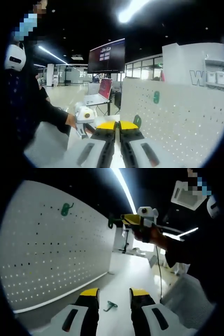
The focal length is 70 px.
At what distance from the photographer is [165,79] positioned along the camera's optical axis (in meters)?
2.27

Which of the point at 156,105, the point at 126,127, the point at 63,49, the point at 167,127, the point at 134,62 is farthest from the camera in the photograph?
the point at 134,62

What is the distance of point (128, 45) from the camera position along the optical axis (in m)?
2.86

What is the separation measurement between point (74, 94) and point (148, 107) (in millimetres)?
4838

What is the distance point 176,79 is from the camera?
187.7cm

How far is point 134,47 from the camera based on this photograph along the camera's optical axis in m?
3.01

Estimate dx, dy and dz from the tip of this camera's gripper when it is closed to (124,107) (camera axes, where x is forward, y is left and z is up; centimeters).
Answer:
(33.0, -4.2, -8.6)

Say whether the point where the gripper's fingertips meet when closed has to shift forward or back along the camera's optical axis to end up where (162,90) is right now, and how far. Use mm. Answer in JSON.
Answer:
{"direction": "forward", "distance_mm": 81}

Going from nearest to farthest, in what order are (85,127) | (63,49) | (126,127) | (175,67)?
(126,127), (85,127), (175,67), (63,49)

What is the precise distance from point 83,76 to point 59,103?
110.52 inches

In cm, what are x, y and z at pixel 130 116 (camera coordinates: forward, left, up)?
(38.9, -7.9, -17.7)

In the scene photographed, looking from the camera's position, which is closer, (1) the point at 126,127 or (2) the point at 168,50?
(1) the point at 126,127

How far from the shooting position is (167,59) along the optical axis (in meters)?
2.15

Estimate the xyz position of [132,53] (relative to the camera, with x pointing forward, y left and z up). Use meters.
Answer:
(3.672, -0.886, 1.763)

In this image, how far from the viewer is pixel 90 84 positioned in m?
4.14

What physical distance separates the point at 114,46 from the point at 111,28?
1839 millimetres

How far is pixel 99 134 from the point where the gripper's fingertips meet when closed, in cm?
6.9

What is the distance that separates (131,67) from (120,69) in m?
4.66

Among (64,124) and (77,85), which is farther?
(77,85)

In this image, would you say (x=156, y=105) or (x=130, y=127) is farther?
(x=156, y=105)

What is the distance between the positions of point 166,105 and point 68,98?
4.41 meters

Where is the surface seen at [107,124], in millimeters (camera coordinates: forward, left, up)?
(89, 12, -52)

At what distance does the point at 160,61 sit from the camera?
3.12 m

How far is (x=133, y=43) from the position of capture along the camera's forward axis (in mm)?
2657

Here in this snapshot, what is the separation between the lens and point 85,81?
5052mm

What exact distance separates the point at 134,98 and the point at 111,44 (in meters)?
0.64

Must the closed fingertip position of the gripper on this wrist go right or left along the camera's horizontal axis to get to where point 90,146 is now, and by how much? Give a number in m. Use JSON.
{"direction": "left", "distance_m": 0.033}
